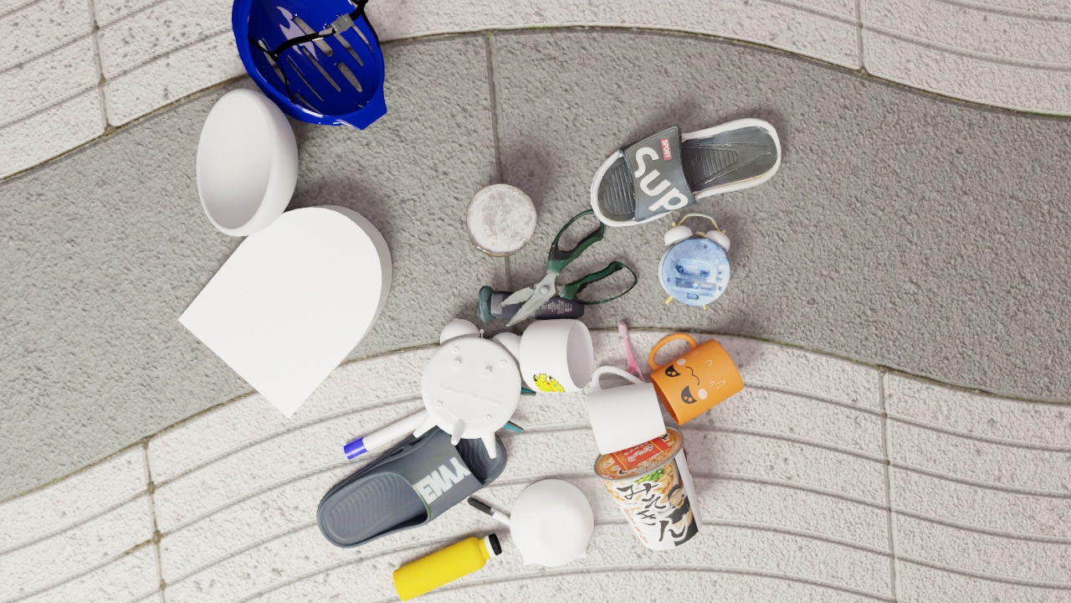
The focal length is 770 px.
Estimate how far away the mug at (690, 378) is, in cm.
101.7
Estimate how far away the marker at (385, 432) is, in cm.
102.1
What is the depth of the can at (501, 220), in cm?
98.6
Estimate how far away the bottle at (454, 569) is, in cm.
102.2
